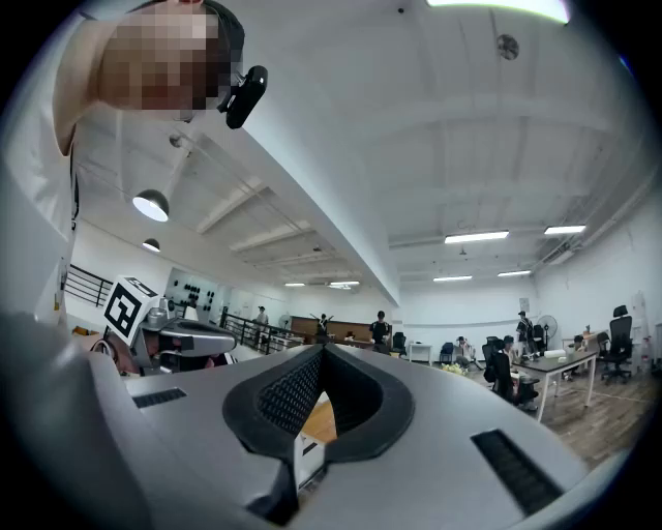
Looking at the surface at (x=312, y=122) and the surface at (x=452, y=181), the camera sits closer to the surface at (x=312, y=122).
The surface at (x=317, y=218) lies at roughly 1.3 m from the camera.
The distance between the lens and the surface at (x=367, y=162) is 2.3 m.
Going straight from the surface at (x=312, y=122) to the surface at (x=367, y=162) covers 1.4 m.
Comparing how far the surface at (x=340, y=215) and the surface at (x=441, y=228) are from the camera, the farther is the surface at (x=441, y=228).
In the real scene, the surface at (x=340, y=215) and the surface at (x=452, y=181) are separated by 2.5 m, point to point.
